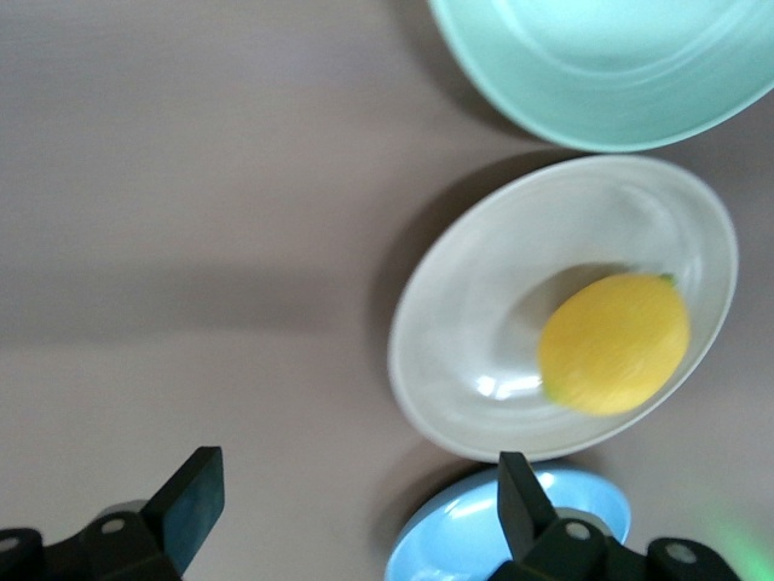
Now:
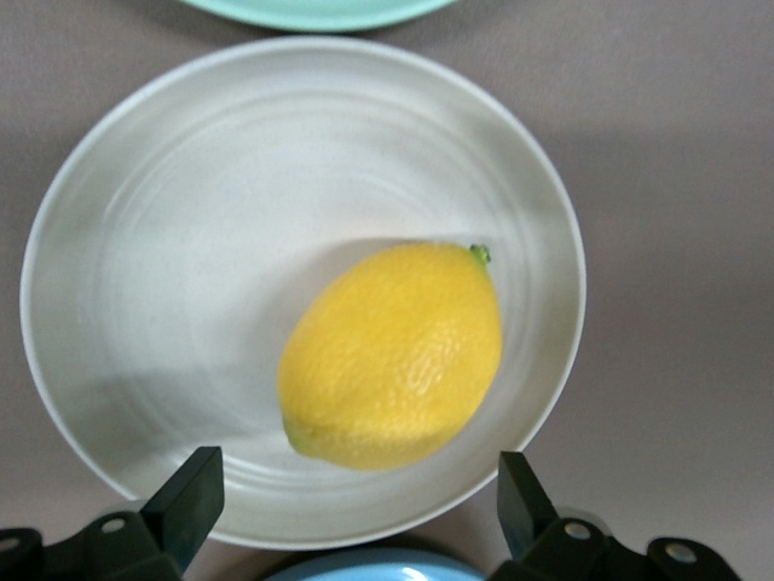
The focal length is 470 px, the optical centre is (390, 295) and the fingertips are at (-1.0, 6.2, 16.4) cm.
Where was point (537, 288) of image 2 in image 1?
[694, 297]
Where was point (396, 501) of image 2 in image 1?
[568, 432]
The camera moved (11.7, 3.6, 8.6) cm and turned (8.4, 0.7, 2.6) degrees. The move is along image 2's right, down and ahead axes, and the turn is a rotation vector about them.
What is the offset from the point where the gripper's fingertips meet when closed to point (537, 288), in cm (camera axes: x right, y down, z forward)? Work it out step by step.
Same point in image 1: (694, 297)
Lens distortion: small
Corrected for the turn = (694, 297) rotated by (-8.4, -0.7, -2.6) degrees = (690, 352)
Disparity in x = 690 - 537 = 153 px
Pixels from centre = 690 - 390 = 300 px
Depth = (focal length × move right - pixels from centre × move ahead) / disparity = (470 × 11.7 - 300 × 8.6) / 153 = (5499 - 2580) / 153 = 2919 / 153 = 19.1 cm
Right of the camera = (x - centre x) × depth / focal length = (537 - 390) × 19.1 / 470 = 6.0 cm
Down from the camera = (y - centre y) × depth / focal length = (288 - 295) × 19.1 / 470 = -0.3 cm
From the fingertips = (right, down, depth) - fingertips = (6.0, -0.3, 19.1) - (-1.0, 6.2, 16.4) = (7.0, -6.5, 2.7) cm
Would the fingertips close on that exact spot? no
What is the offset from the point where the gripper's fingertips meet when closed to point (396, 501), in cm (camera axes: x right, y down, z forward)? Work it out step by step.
Same point in image 1: (568, 432)
Lens distortion: small
Corrected for the turn = (568, 432) rotated by (-8.4, -0.7, -2.6) degrees = (579, 501)
Disparity in x = 579 - 396 = 183 px
Pixels from centre = 579 - 390 = 189 px
Depth = (focal length × move right - pixels from centre × move ahead) / disparity = (470 × 11.7 - 189 × 8.6) / 183 = (5499 - 1625.4) / 183 = 3873.6 / 183 = 21.2 cm
Right of the camera = (x - centre x) × depth / focal length = (396 - 390) × 21.2 / 470 = 0.3 cm
Down from the camera = (y - centre y) × depth / focal length = (501 - 295) × 21.2 / 470 = 9.3 cm
From the fingertips = (right, down, depth) - fingertips = (0.3, 9.3, 21.2) - (-1.0, 6.2, 16.4) = (1.3, 3.1, 4.8) cm
Would the fingertips close on that exact spot? no
